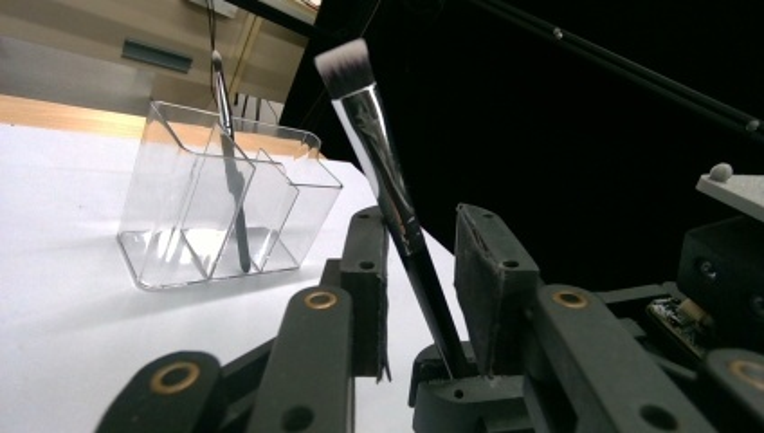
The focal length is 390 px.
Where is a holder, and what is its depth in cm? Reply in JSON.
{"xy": [197, 184], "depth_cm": 21.7}
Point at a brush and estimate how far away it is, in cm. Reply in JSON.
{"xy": [343, 65], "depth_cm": 7.3}
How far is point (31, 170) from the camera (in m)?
0.277
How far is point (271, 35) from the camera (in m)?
1.455
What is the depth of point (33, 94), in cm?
143.7
